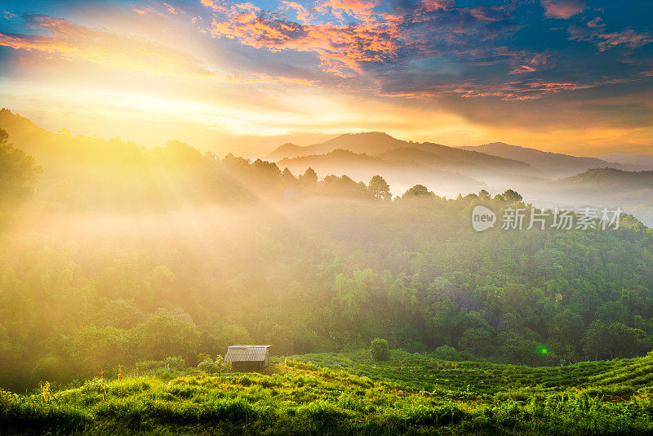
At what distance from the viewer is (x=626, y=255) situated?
7500 centimetres

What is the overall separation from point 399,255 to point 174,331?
53721 millimetres

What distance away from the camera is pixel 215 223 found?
60344mm

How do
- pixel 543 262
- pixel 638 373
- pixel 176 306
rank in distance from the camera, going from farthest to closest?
pixel 543 262
pixel 176 306
pixel 638 373

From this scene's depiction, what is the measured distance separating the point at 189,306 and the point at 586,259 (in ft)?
302

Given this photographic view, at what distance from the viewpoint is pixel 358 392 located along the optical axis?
17.4 m

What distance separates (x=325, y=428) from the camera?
10.2m

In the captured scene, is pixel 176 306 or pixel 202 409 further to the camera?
pixel 176 306

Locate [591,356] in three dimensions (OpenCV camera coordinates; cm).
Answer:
(4744, 2478, 5044)

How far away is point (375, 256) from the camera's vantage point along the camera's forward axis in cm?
7150

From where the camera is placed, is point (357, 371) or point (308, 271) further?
point (308, 271)

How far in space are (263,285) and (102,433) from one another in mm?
45092

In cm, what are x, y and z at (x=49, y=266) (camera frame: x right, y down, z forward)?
(-2935, 514, 2983)

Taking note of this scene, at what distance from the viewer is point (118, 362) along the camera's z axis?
26203 mm

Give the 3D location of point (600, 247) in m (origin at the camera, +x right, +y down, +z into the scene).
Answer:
(74.45, 8.10, 76.56)

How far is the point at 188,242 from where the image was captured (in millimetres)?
51062

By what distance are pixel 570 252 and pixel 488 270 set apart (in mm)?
24552

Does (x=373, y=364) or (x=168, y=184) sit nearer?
(x=373, y=364)

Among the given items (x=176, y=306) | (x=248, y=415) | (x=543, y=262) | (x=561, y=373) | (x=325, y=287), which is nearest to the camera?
(x=248, y=415)

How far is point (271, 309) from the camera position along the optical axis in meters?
47.5

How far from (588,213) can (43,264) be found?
106969 millimetres

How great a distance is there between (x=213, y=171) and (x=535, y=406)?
74220mm

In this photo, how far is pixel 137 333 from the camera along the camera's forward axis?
29.1 meters
